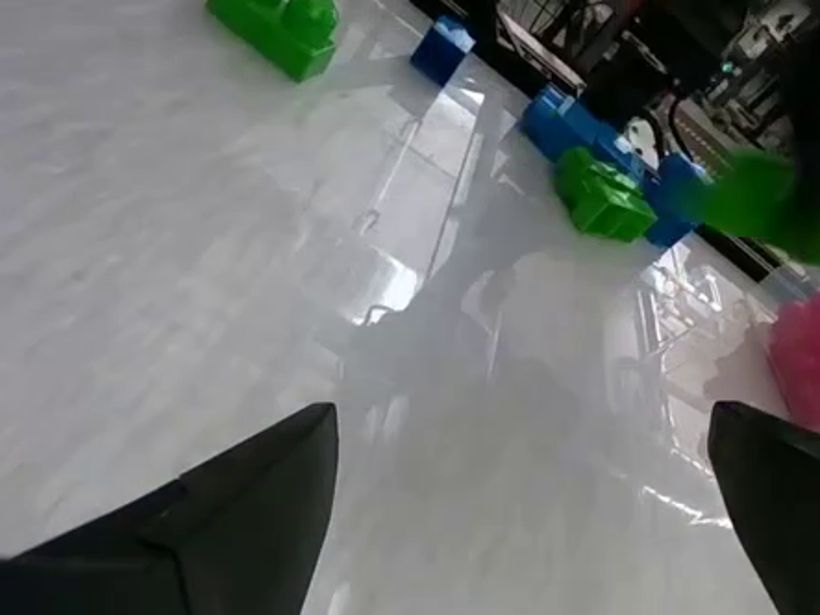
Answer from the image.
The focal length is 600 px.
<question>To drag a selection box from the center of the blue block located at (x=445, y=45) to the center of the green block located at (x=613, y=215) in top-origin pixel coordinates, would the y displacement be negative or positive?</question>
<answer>positive</answer>
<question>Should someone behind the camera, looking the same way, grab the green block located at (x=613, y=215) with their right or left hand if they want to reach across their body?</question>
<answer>left</answer>
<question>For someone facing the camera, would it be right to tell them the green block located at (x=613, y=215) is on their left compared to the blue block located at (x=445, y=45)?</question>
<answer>yes</answer>
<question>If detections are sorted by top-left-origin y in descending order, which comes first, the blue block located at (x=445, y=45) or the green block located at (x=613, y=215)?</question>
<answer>the green block</answer>
